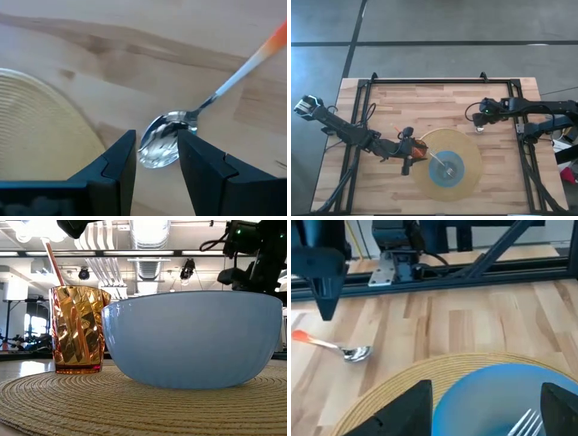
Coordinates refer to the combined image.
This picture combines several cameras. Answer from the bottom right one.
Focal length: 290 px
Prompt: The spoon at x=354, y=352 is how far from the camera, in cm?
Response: I'd estimate 47.2 cm.

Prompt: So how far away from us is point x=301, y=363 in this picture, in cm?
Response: I'd say 48.5 cm.

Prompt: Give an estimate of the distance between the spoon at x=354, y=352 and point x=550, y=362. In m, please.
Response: I get 0.307 m.

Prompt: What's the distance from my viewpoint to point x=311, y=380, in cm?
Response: The camera is 45.1 cm from point x=311, y=380.

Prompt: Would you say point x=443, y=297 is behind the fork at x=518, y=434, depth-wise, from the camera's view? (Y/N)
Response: Y

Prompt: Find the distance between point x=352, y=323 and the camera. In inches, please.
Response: Roughly 22.0 in.

